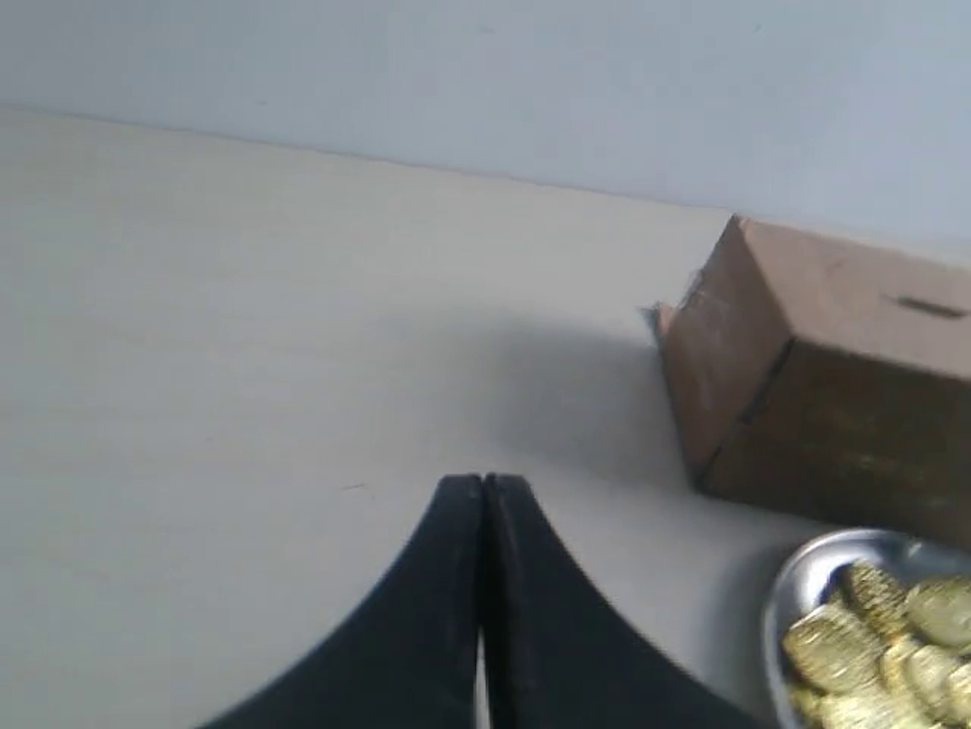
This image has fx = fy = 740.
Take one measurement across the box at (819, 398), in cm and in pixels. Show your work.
Real size ≈ 16.7 cm
Opposite edges: (795, 512), (852, 243)
Apparent size = √((852 - 795)² + (512 - 243)²) = 275 px
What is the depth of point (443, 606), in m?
0.078
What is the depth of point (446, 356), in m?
0.460
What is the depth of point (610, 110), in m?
0.682
